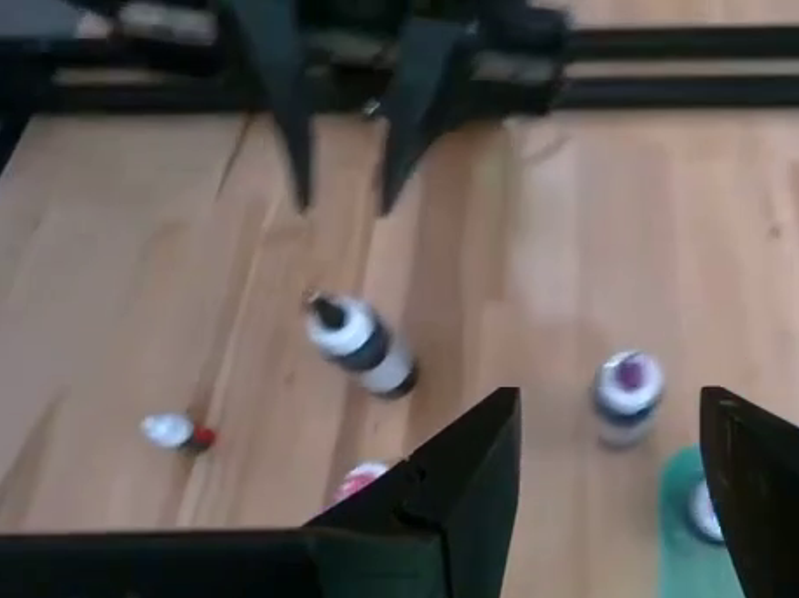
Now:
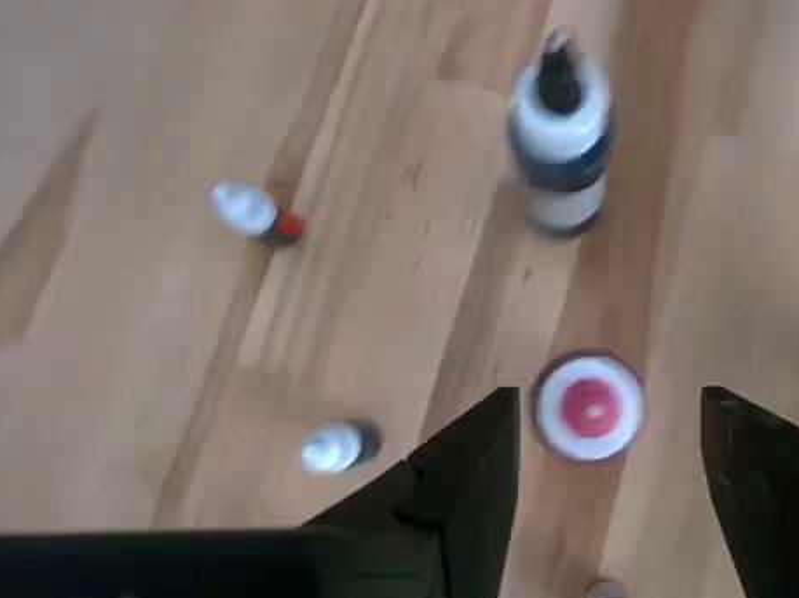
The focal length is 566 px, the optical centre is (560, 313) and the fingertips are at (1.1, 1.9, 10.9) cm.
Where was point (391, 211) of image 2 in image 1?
[276, 407]
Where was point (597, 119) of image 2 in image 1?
[361, 324]
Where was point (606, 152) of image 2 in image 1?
[383, 339]
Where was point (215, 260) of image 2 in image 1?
[151, 471]
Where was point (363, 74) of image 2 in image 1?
[247, 327]
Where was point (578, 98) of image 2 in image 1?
[343, 317]
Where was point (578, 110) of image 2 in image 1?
[347, 323]
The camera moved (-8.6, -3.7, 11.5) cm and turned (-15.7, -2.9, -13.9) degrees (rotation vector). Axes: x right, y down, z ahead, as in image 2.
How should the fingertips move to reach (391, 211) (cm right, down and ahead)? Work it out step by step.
In image 1: (276, 407)
Lens distortion: small
Without the rotation = (276, 407) rotated by (15.7, 2.9, 13.9) degrees = (313, 185)
Shift in x = 313 - 391 = -78 px
Pixels from centre = 313 - 560 = -247 px
Depth = (focal length * move right - pixels from centre * move ahead) / shift = (566 * (-8.6) - (-247) * 11.5) / (-78) = (-4867.6 - (-2840.5)) / (-78) = -2027.1 / (-78) = 26.0 cm
Right of the camera = (x - centre x) * depth / focal length = (391 - 560) * 26.0 / 566 = -7.8 cm
Down from the camera = (y - centre y) * depth / focal length = (211 - 313) * 26.0 / 566 = -4.7 cm
Offset = (right, down, depth) - fingertips = (-7.8, -4.7, 26.0) - (1.1, 1.9, 10.9) = (-8.9, -6.6, 15.1) cm
Would the fingertips close on that exact spot? no
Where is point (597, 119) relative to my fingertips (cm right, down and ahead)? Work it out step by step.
In image 1: (361, 324)
Lens distortion: small
Without the rotation = (361, 324) rotated by (15.7, 2.9, 13.9) degrees = (407, 121)
Shift in x = 407 - 597 = -190 px
Pixels from centre = 407 - 560 = -153 px
Depth = (focal length * move right - pixels from centre * move ahead) / shift = (566 * (-8.6) - (-153) * 11.5) / (-190) = (-4867.6 - (-1759.5)) / (-190) = -3108.1 / (-190) = 16.4 cm
Right of the camera = (x - centre x) * depth / focal length = (597 - 560) * 16.4 / 566 = 1.1 cm
Down from the camera = (y - centre y) * depth / focal length = (119 - 313) * 16.4 / 566 = -5.6 cm
Offset = (right, down, depth) - fingertips = (1.1, -5.6, 16.4) - (1.1, 1.9, 10.9) = (0.0, -7.5, 5.5) cm
Would the fingertips close on that exact spot? no
